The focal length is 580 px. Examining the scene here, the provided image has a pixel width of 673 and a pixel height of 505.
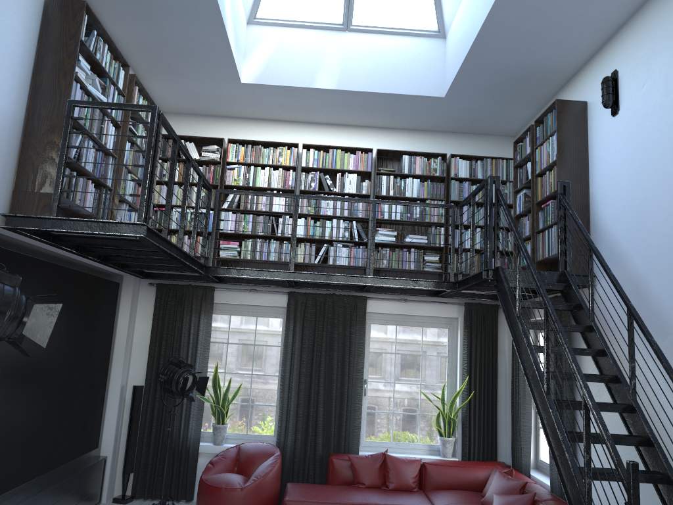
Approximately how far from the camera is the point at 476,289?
611 cm

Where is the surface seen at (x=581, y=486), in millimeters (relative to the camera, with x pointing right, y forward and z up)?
(1354, 3211, -1417)

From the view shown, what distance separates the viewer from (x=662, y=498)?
11.1 feet

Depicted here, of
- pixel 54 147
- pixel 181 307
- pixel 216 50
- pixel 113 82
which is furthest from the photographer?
pixel 181 307

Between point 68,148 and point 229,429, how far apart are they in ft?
13.3

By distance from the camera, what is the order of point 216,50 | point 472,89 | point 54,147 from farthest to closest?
1. point 472,89
2. point 216,50
3. point 54,147

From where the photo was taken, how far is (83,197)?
4513 mm

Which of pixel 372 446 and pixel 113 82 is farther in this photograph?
pixel 372 446

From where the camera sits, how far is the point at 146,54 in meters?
5.83

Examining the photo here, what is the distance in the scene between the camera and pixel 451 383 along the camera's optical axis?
6.94 meters

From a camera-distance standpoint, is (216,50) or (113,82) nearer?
(113,82)

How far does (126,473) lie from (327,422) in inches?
88.0

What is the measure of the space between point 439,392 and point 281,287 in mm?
2255

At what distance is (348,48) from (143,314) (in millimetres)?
3870

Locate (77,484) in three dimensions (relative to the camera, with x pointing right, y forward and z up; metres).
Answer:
(-2.46, 5.52, -2.42)

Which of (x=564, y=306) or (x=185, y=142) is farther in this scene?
(x=185, y=142)

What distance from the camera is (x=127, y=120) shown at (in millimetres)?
5312

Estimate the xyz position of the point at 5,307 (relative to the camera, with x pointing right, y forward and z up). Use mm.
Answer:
(-1444, 2541, -341)

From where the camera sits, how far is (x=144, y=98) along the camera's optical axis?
5821mm

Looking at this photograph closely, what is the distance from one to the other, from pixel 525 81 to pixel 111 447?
5.84m

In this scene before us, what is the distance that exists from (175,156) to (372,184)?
3157mm

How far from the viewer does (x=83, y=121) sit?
4.39 meters

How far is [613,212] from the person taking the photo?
15.6 ft
